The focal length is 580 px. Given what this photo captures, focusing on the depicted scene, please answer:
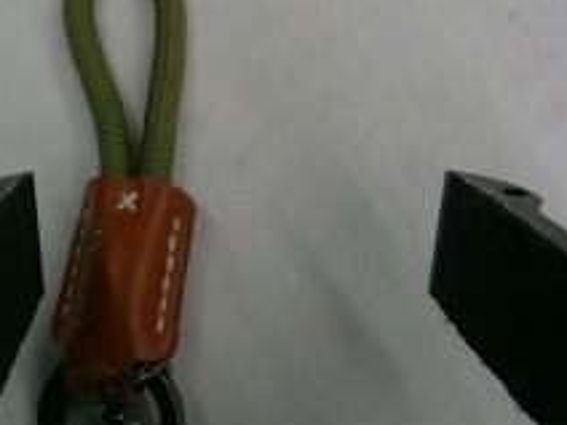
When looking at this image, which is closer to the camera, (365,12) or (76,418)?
(76,418)

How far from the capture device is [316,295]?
0.391ft

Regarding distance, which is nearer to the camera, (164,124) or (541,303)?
(541,303)

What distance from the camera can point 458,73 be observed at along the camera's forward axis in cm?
13.5

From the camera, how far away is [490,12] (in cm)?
14.0

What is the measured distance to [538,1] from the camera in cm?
14.2

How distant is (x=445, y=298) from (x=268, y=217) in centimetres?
3.9

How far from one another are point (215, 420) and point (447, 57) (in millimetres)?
92

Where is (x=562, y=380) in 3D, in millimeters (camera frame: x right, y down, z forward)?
(32, 20, 76)

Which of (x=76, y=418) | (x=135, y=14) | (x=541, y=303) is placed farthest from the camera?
(x=135, y=14)

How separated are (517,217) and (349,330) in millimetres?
46

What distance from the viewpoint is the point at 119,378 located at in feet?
0.336

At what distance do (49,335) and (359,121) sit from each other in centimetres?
7.9

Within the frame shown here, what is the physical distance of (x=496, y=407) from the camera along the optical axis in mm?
118

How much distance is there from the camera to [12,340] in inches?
3.03

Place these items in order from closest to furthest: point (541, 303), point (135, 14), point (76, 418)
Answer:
point (541, 303) → point (76, 418) → point (135, 14)

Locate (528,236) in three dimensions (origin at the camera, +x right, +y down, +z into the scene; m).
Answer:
(0.030, 0.003, 0.080)

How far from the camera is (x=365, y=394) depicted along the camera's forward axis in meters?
0.116

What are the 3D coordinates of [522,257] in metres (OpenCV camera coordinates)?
(0.030, 0.006, 0.081)

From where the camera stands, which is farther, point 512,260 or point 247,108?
point 247,108

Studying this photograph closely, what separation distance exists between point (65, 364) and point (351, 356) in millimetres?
54

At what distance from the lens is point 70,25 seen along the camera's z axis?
0.122 m
